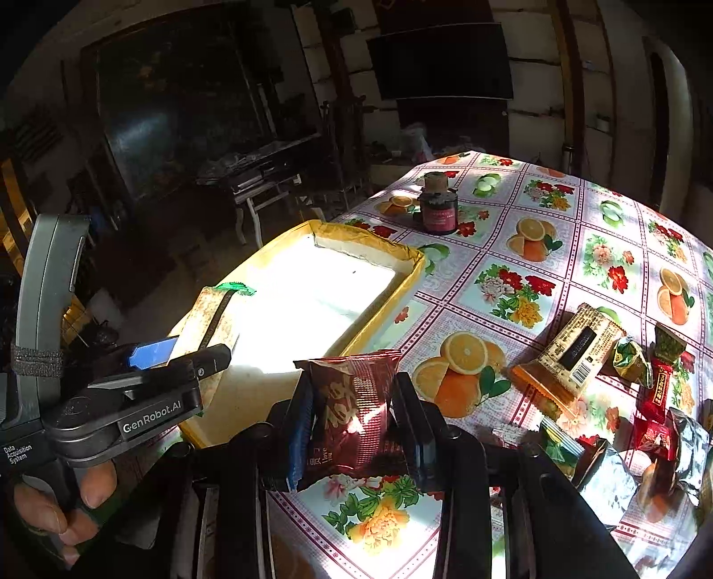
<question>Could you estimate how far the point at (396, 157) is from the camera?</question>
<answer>The photo places the point at (396, 157) at a depth of 221 centimetres.</answer>
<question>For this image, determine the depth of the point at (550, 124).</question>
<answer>Measured from the camera, the point at (550, 124) is 133 centimetres away.</answer>
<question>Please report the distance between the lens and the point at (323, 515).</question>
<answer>The photo places the point at (323, 515) at a depth of 16 centimetres.</answer>
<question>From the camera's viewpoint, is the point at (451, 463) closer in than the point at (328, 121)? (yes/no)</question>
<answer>yes</answer>
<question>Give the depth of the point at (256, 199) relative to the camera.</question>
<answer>The point at (256, 199) is at a depth of 182 centimetres.</answer>
